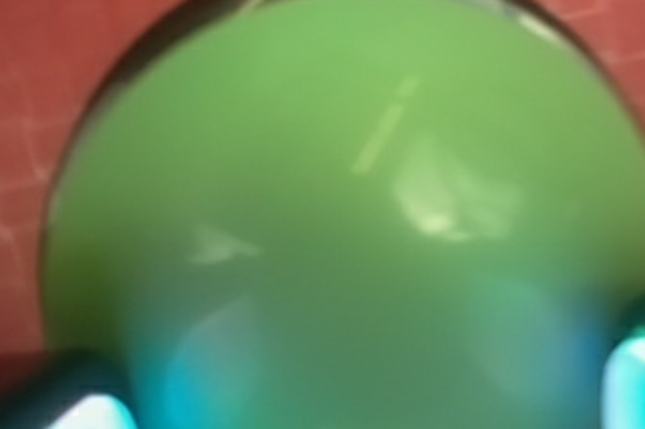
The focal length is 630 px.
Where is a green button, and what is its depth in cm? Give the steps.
Position in the image: (357, 252)
Endpoints: (140, 399), (635, 123)
Apparent span = sqrt((635 - 140)**2 + (399 - 123)**2) = 567 px
Real span ~ 5.9 cm
Distance = focal length * real span / apparent span = 630 * 5.9 / 567 = 6.6 cm
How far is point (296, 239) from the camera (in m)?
0.06
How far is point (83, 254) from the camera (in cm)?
6.4
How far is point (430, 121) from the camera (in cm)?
6.3
